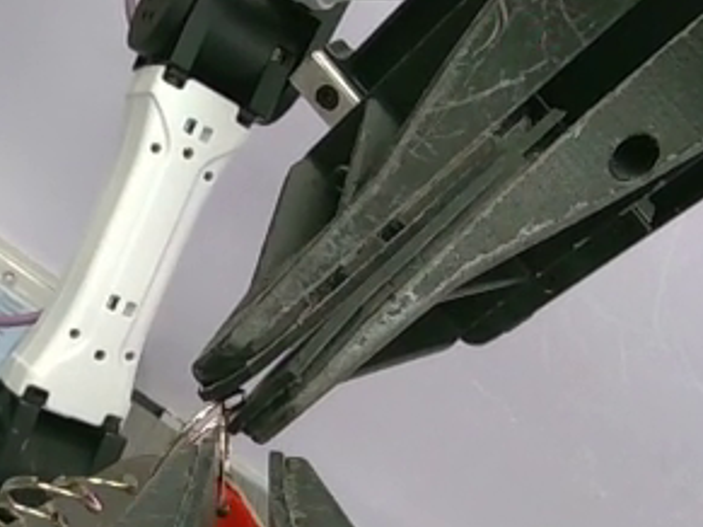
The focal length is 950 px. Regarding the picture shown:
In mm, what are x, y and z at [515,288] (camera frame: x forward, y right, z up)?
(202, 34, -6)

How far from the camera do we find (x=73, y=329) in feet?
1.63

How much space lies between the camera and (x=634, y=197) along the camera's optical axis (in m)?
0.19

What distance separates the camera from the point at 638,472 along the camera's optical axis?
0.87 meters

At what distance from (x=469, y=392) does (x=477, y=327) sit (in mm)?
651

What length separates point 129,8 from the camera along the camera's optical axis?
2.318 feet

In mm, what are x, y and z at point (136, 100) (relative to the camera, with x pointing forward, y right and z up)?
(517, -118, 88)

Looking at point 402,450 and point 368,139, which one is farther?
point 402,450

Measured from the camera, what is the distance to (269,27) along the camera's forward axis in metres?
0.52

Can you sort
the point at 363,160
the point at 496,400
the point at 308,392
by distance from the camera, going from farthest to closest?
the point at 496,400 > the point at 363,160 > the point at 308,392

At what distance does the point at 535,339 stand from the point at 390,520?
0.24m

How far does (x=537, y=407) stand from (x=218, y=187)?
1.114 ft

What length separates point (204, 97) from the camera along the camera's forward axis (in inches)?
20.25

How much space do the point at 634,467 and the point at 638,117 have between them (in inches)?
29.72

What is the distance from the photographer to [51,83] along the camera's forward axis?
749mm

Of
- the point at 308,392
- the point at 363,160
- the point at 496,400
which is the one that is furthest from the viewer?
the point at 496,400

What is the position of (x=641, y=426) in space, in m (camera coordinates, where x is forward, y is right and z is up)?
(0.849, 0.253, -0.145)

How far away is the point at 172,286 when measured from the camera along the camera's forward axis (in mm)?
821

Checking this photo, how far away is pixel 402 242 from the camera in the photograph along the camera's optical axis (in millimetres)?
162

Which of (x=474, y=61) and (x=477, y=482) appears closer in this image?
(x=474, y=61)

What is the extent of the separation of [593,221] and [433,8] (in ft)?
0.19

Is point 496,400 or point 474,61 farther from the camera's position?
point 496,400

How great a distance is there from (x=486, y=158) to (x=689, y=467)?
2.539 ft
